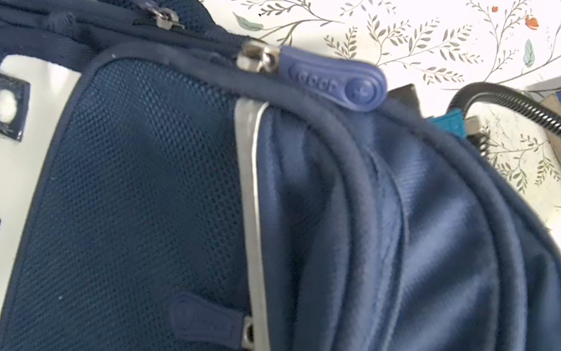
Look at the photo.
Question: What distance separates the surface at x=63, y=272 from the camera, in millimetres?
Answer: 134 millimetres.

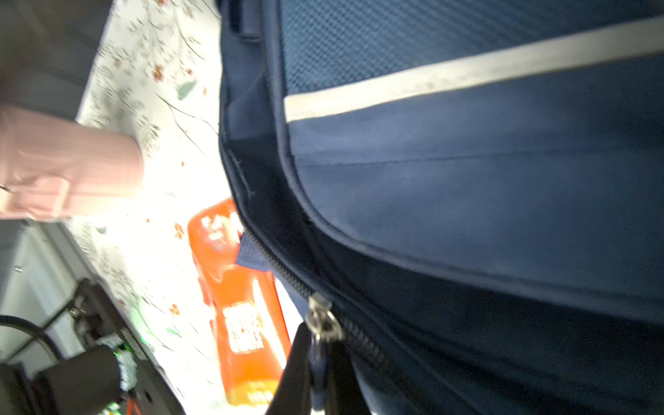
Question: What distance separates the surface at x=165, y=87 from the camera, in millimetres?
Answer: 242 millimetres.

